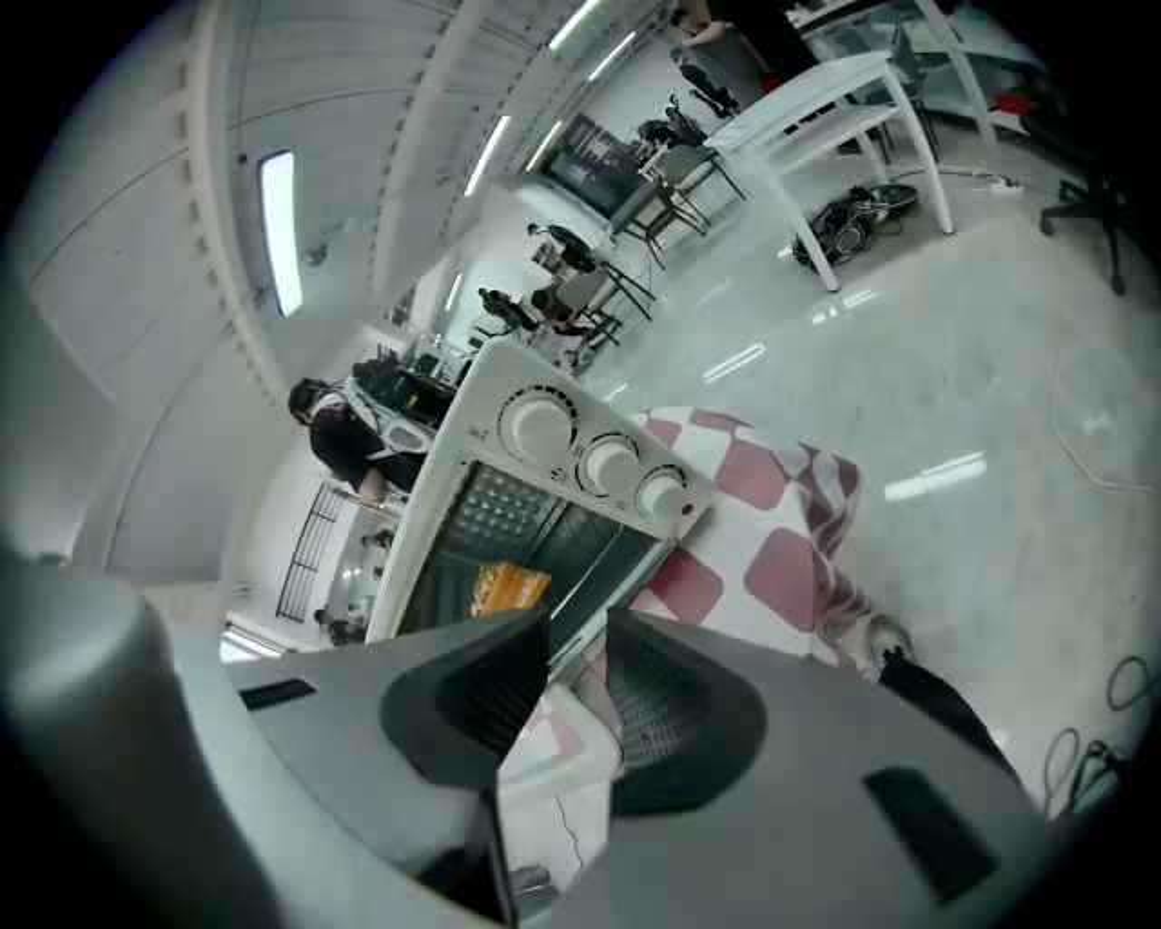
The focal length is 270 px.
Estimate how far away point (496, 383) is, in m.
0.157
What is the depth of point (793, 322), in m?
1.040
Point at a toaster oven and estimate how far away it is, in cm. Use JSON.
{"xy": [537, 479], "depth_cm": 19.8}
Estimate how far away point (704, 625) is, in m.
0.235
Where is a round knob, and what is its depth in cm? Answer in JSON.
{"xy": [610, 465], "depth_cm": 19.0}
